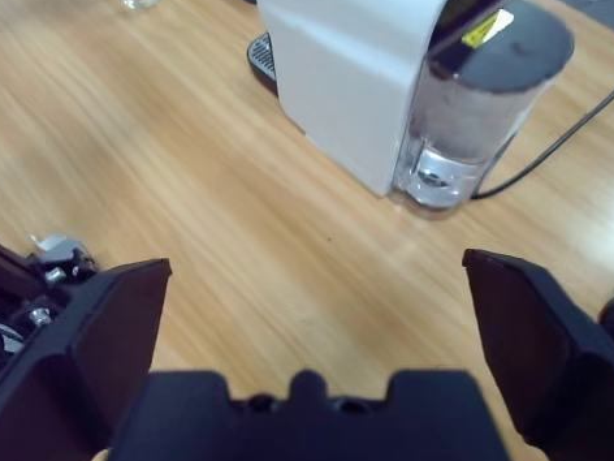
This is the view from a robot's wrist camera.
Tell me which of pixel x=46, y=86 and pixel x=462, y=4 is more distant from the lens.
Pixel x=46, y=86.
Quick one: depth of the white coffee machine seen at x=366, y=47? Round it. Write numbers in words.
Thirty-one centimetres.
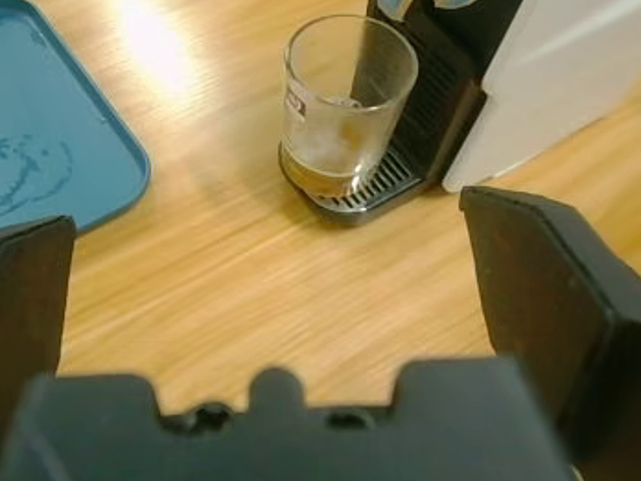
Tell me which of pixel x=474, y=58 and pixel x=6, y=148 is more distant from the lens.
Pixel x=6, y=148.
Quick one: depth of pixel x=284, y=30? Round it. Write numbers in words.
Forty-seven centimetres.
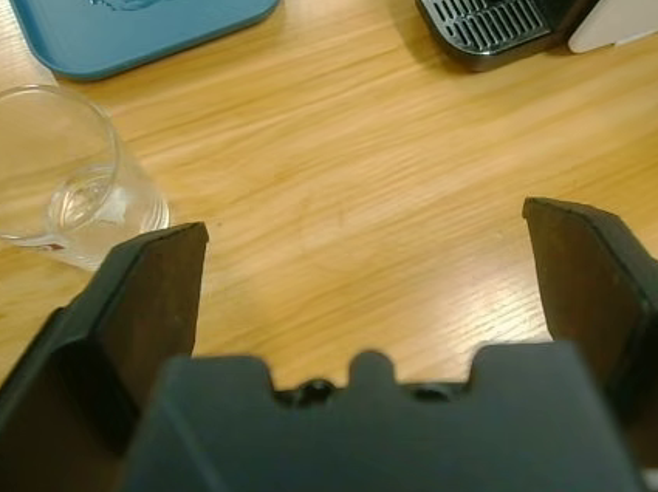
Quick one: depth of the cup seen at x=48, y=175? Round it. Write numbers in words.
Twenty-nine centimetres.
